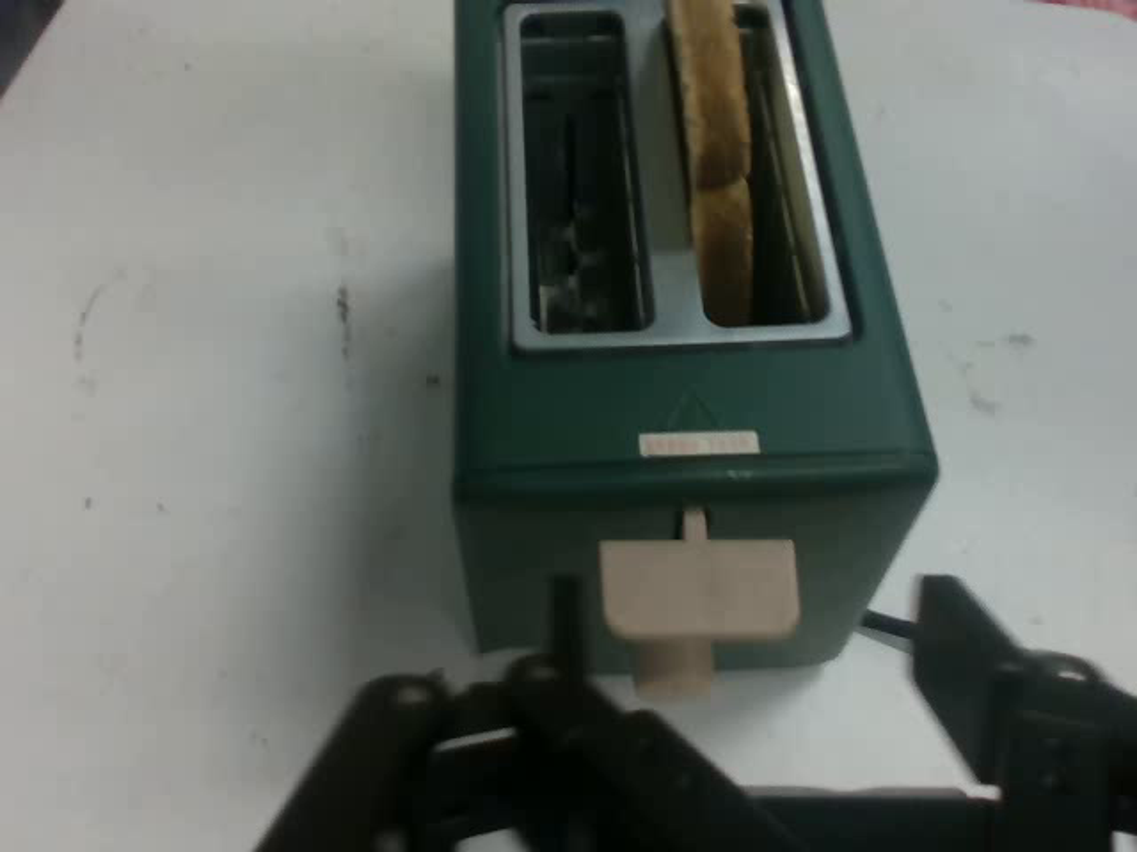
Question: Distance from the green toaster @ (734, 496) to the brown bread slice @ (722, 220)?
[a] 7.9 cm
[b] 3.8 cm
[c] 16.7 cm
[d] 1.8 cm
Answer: a

